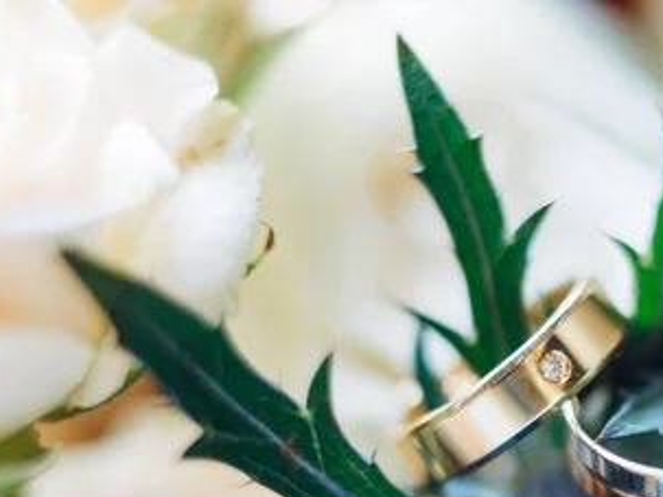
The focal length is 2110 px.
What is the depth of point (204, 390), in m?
0.14
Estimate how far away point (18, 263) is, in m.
0.14
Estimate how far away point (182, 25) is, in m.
0.16
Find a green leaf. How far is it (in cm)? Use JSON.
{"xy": [263, 423], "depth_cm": 14.0}
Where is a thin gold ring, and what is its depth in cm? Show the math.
Position in the image: (519, 386)
Edges: (416, 476), (611, 305)
Size in pixels = √((611 − 416)² + (476 − 305)²) = 259 px
Actual size ≈ 2.0 cm
Depth = focal length × actual size / size in pixels = 2110 × 2.0 / 259 = 16.3 cm
